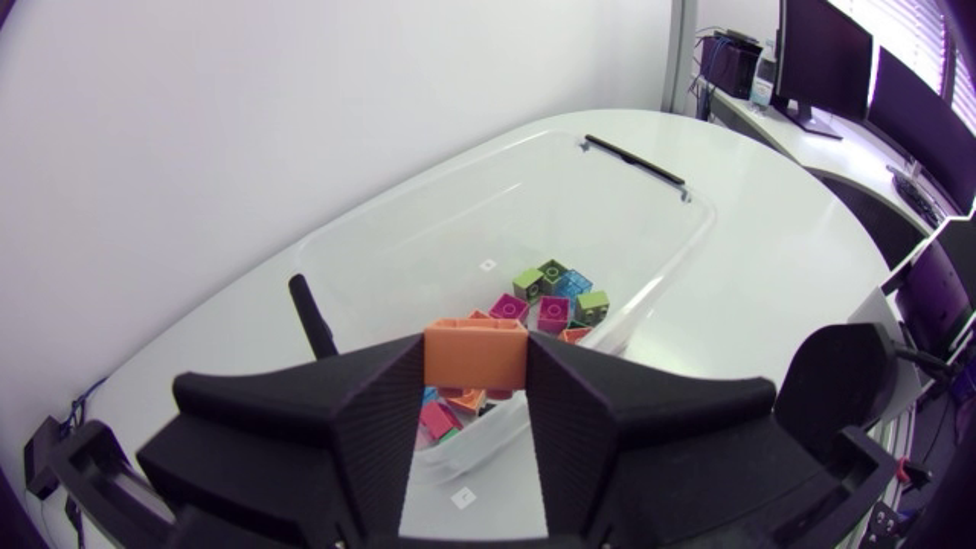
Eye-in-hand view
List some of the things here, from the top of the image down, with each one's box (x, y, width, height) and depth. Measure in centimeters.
1. clear plastic bin: [294, 131, 421, 352], 30.7 cm
2. green block: [538, 259, 29, 37], 39.2 cm
3. green block: [512, 268, 31, 35], 36.7 cm
4. blue block: [554, 270, 39, 40], 36.6 cm
5. green block: [573, 291, 37, 35], 33.5 cm
6. magenta block: [488, 293, 41, 32], 36.1 cm
7. magenta block: [537, 296, 33, 38], 34.9 cm

